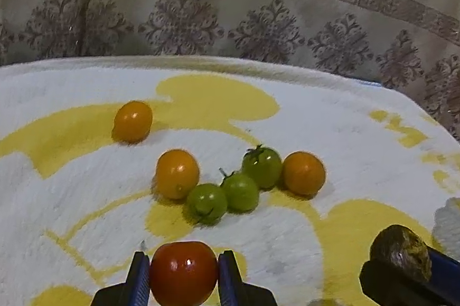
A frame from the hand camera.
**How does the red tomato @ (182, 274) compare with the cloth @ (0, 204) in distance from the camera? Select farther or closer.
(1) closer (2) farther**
1

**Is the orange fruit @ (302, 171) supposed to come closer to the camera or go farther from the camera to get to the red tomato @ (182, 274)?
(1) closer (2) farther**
1

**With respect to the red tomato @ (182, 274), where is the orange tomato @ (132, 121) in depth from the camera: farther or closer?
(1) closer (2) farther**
2

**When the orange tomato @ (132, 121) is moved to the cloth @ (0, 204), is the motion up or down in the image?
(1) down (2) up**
1

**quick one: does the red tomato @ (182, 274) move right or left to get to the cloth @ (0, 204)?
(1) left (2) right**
1

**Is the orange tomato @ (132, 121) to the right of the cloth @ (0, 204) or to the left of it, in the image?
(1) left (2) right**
2

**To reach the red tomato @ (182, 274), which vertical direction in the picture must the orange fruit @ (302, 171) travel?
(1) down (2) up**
1

